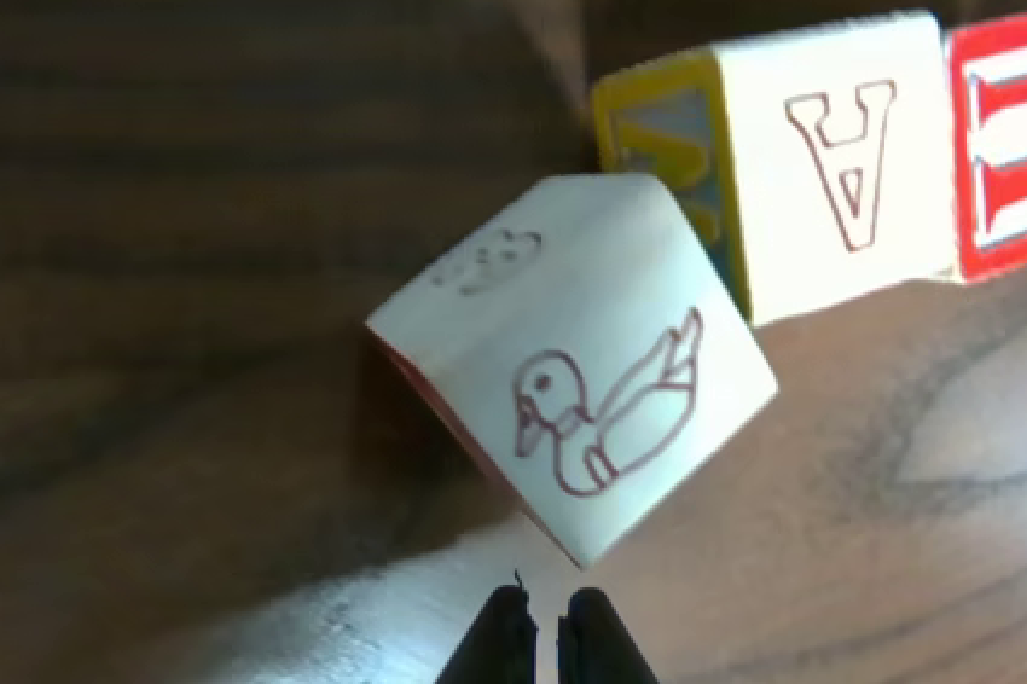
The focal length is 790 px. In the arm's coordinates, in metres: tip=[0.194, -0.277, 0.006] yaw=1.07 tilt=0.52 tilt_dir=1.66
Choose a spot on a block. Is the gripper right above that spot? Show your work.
Block: pixel (566, 337)
Going straight down, the gripper lands at: (489, 570)
Gap right in the image: about -0.003 m
Gap up in the image: about 0.038 m
Image right, in the arm's axes = (cos(yaw), sin(yaw)) = (cos(1.07), sin(1.07)) = (0.480, 0.877)
Image up, in the arm's axes = (-sin(yaw), cos(yaw)) = (-0.877, 0.480)
Move = gap right * image right + gap up * image up = -0.003 * (0.480, 0.877) + 0.038 * (-0.877, 0.480) = (-0.035, 0.016) m
Target = tip + move = (0.194, -0.277) + (-0.035, 0.016) = (0.159, -0.261) m
Length of the move = sqrt((-0.035)^2 + 0.016^2) = 0.038 m
Lined up (within 0.02 m)? 0.038 >= 0.02, so no
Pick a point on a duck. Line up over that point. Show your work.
Duck: pixel (607, 438)
Going straight down, the gripper lands at: (489, 570)
Gap right in the image: about 0.001 m
Gap up in the image: about 0.028 m
Image right, in the arm's axes = (cos(yaw), sin(yaw)) = (cos(1.07), sin(1.07)) = (0.480, 0.877)
Image up, in the arm's axes = (-sin(yaw), cos(yaw)) = (-0.877, 0.480)
Move = gap right * image right + gap up * image up = 0.001 * (0.480, 0.877) + 0.028 * (-0.877, 0.480) = (-0.024, 0.014) m
Target = tip + move = (0.194, -0.277) + (-0.024, 0.014) = (0.170, -0.263) m
Length of the move = sqrt((-0.024)^2 + 0.014^2) = 0.028 m
Lined up already (within 0.02 m)? 0.028 >= 0.02, so no
